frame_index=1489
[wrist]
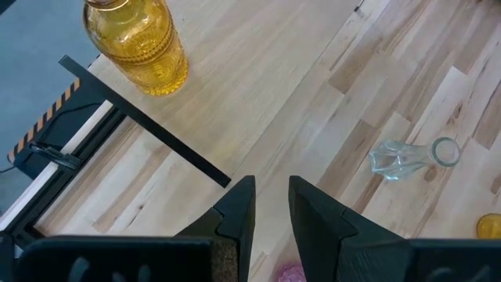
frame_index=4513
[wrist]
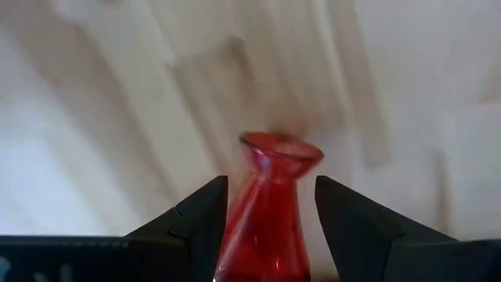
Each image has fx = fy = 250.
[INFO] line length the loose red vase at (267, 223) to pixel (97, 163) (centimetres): 12.7
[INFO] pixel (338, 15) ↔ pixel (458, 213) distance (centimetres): 14.5
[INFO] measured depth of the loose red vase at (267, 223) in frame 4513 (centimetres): 11.7
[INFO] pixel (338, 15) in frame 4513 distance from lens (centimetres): 12.7
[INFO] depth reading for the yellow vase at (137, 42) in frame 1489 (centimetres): 19.0
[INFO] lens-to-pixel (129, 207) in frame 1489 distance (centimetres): 39.4
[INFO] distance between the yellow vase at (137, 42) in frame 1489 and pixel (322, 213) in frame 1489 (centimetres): 18.6
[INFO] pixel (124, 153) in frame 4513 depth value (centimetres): 16.7
